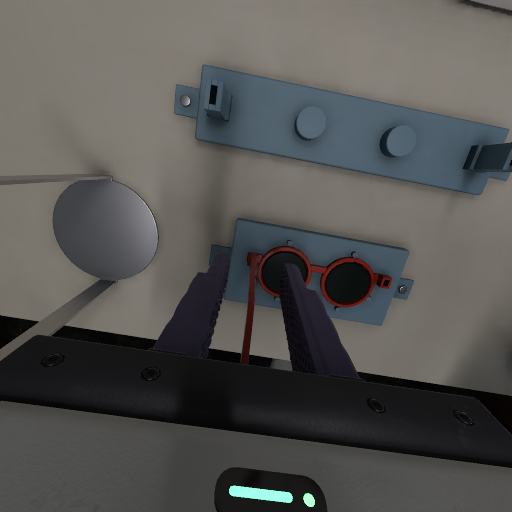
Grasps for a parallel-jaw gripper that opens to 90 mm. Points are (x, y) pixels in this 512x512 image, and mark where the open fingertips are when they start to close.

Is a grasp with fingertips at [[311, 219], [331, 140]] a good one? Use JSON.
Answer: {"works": false, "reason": "misses"}

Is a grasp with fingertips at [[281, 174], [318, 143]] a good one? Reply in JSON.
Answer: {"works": false, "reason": "finger_hits_object"}

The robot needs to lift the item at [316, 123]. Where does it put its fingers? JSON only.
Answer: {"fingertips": [[290, 103], [325, 146]]}

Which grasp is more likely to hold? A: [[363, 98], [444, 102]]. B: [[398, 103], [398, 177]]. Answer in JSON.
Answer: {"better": "B", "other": "misses"}

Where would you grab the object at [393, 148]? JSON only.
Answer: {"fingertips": [[393, 113], [398, 168]]}

